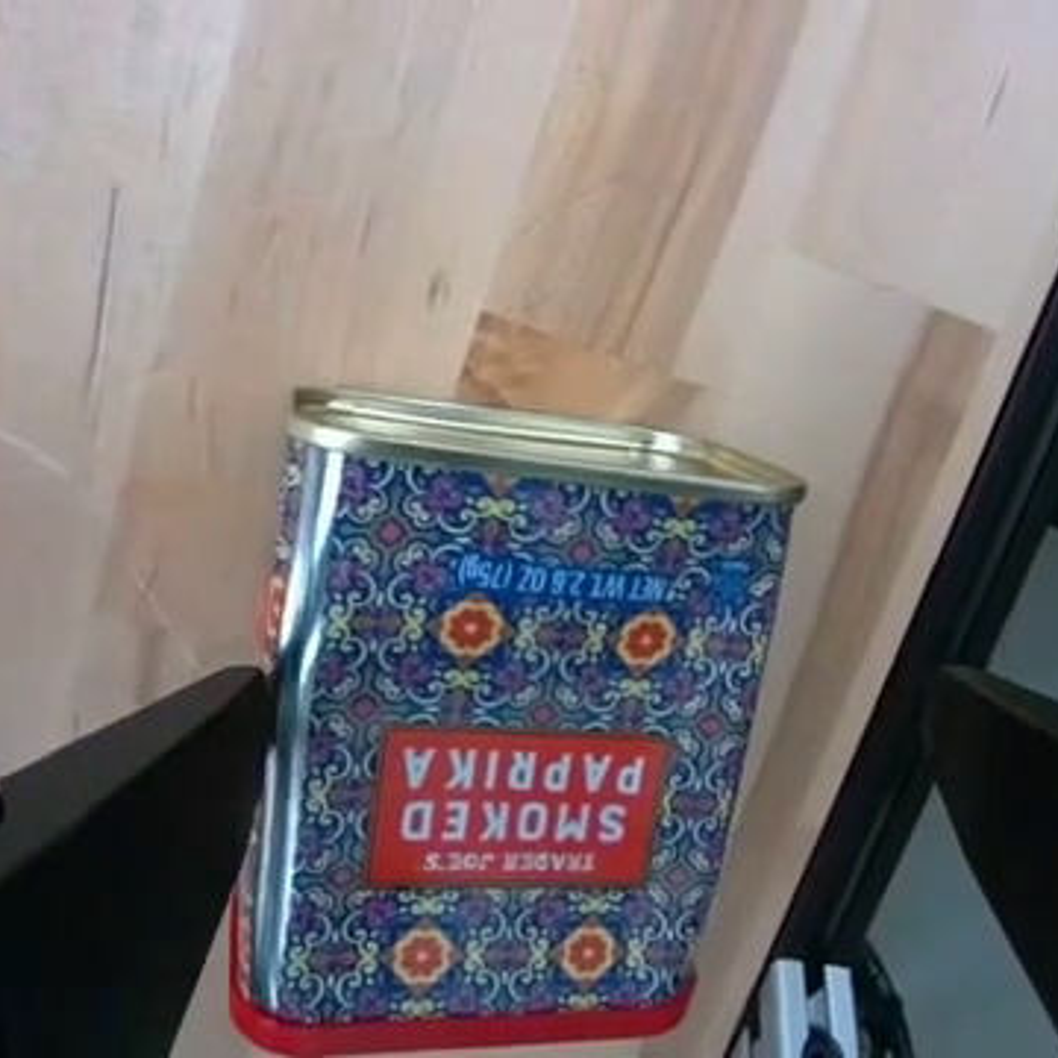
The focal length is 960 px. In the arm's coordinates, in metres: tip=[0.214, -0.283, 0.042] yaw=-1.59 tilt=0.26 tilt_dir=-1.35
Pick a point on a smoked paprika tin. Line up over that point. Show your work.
Smoked paprika tin: pixel (512, 747)
Where the gripper would land: (588, 678)
Gap right in the picture ≈ -0.010 m
Gap up in the picture ≈ -0.007 m
Picture right, in the arm's axes = (cos(yaw), sin(yaw)) = (cos(-1.59), sin(-1.59)) = (-0.019, -1.000)
Picture up, in the arm's axes = (-sin(yaw), cos(yaw)) = (1.000, -0.019)
Move = gap right * picture right + gap up * picture up = -0.010 * (-0.019, -1.000) + (-0.007) * (1.000, -0.019) = (-0.007, 0.010) m
Target = tip + move = (0.214, -0.283) + (-0.007, 0.010) = (0.207, -0.273) m
Length of the move = sqrt((-0.007)^2 + 0.010^2) = 0.012 m
Lined up before the move (within 0.02 m)? 0.012 < 0.02, so yes
